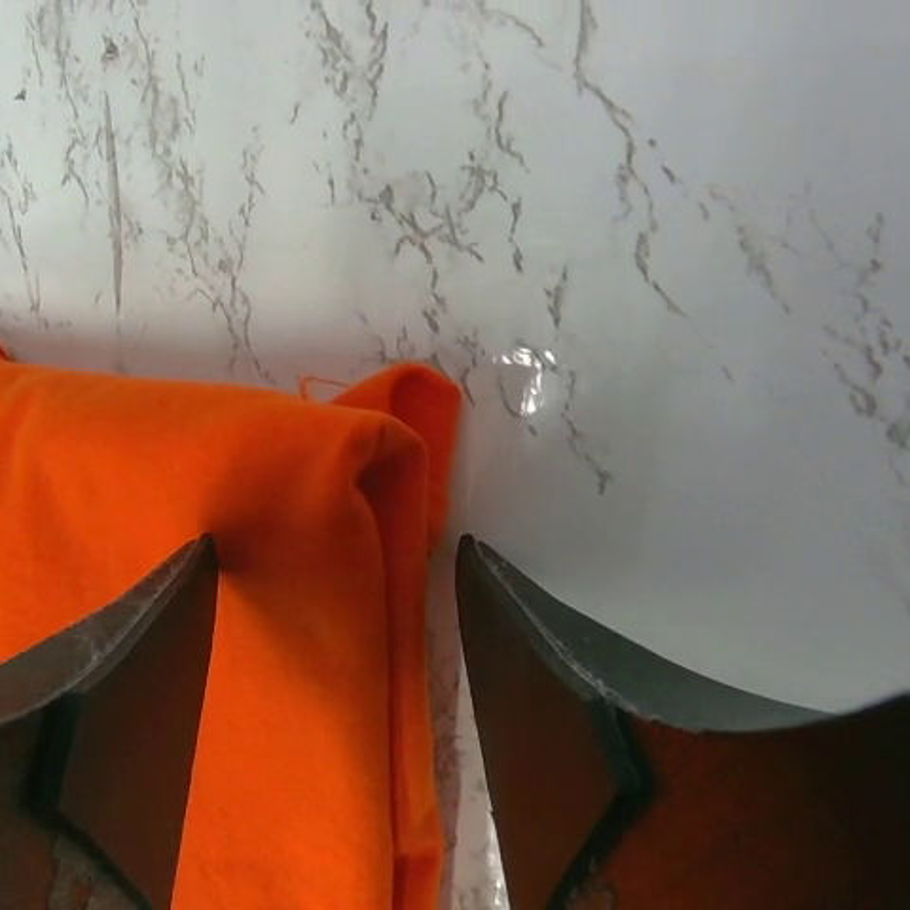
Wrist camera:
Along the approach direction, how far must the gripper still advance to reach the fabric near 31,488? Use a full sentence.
The along-axis distance from the fingertips to the fabric near 31,488 works out to 0.025 metres.
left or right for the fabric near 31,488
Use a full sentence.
The fabric near 31,488 lies to the gripper's left.
